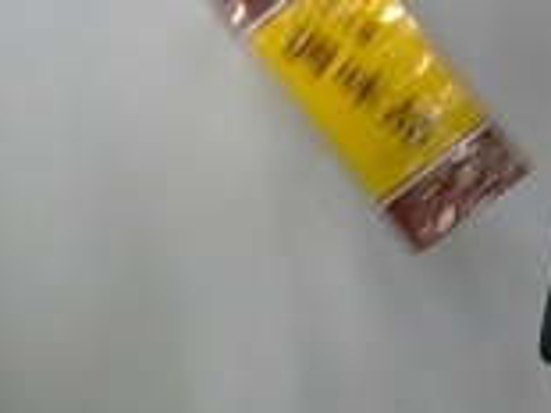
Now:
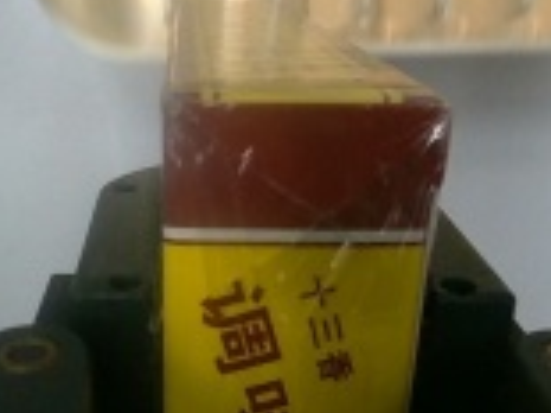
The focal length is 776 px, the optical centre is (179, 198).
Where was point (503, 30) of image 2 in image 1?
out of view
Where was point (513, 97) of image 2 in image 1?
out of view
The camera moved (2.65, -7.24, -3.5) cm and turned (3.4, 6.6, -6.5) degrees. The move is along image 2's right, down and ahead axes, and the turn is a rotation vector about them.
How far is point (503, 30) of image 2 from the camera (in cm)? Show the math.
Same point in image 1: out of view, so can't triangulate
Depth ≈ 22.0 cm
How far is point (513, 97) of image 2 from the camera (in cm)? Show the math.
Same point in image 1: out of view, so can't triangulate
Depth ≈ 28.2 cm
